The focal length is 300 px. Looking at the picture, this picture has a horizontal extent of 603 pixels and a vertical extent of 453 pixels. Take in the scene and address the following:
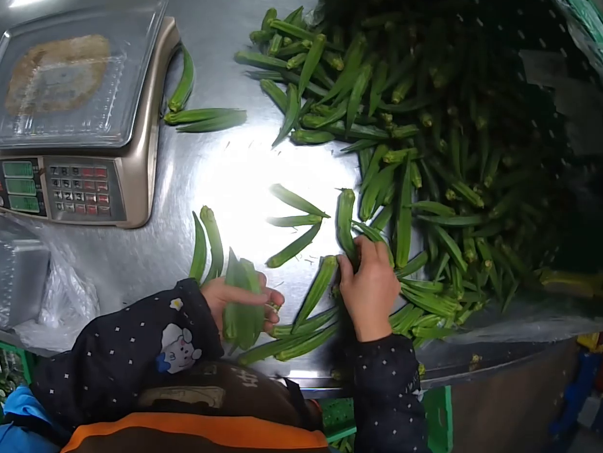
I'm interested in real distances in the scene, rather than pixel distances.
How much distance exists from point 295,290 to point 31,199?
0.458 m

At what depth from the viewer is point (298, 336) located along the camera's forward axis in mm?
425

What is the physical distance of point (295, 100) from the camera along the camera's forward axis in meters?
0.427

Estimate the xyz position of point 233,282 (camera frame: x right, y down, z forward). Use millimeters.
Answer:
(-79, 66, 341)

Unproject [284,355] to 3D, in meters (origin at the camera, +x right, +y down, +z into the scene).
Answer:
(-0.020, 0.191, 0.417)

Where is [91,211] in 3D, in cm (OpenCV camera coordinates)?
(-29.6, -2.4, 34.9)

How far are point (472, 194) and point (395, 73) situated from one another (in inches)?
8.22

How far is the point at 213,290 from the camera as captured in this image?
12.06 inches

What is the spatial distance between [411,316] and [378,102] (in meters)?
0.342

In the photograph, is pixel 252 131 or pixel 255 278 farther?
pixel 252 131

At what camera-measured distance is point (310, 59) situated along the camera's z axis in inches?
15.94

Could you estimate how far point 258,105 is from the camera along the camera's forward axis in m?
0.449

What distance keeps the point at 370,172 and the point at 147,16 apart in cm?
40.9

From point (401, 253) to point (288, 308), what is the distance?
0.194 m

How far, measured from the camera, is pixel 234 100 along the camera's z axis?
0.445 meters

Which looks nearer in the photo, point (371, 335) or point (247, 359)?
point (371, 335)

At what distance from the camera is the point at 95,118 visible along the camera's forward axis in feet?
0.957

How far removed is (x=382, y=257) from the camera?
1.321 ft

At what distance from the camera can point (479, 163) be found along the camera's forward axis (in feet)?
1.278

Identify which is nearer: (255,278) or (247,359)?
(255,278)

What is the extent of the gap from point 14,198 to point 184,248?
0.318 metres
